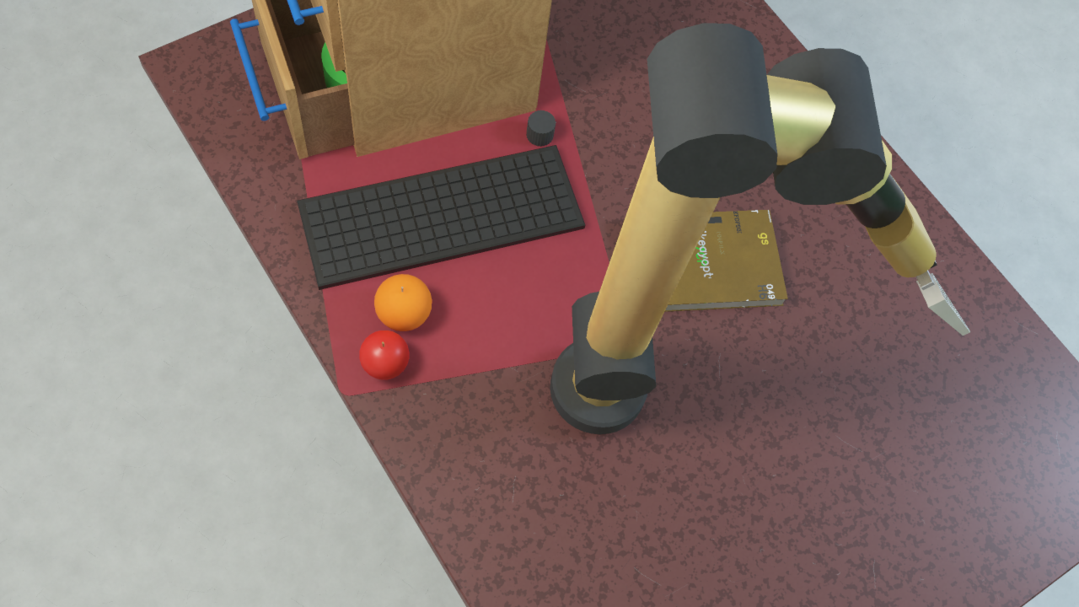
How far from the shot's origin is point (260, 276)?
2.36 m

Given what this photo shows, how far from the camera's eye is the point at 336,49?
131.8 centimetres

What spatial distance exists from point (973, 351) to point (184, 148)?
5.696ft

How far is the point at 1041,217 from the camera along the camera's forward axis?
8.483 ft

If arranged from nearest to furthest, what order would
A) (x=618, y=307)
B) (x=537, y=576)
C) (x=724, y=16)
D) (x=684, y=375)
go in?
(x=618, y=307) < (x=537, y=576) < (x=684, y=375) < (x=724, y=16)

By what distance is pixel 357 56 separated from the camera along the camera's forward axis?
4.339 ft

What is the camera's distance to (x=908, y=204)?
1.05 metres

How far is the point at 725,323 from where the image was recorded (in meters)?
1.45

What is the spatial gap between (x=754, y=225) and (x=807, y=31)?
1438 millimetres

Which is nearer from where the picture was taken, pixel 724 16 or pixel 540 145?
pixel 540 145

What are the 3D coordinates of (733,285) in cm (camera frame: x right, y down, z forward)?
(25.3, -2.4, 145.4)

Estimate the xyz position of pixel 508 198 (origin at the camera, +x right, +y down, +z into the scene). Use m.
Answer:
(-0.041, -0.140, 1.485)

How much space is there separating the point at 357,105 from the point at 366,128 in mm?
55

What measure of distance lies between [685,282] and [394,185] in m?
0.40

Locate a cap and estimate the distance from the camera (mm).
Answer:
(540, 128), 1518 mm

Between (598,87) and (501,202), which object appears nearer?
(501,202)

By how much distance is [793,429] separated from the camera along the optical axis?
139.8 cm

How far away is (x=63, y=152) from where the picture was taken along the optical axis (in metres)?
2.44
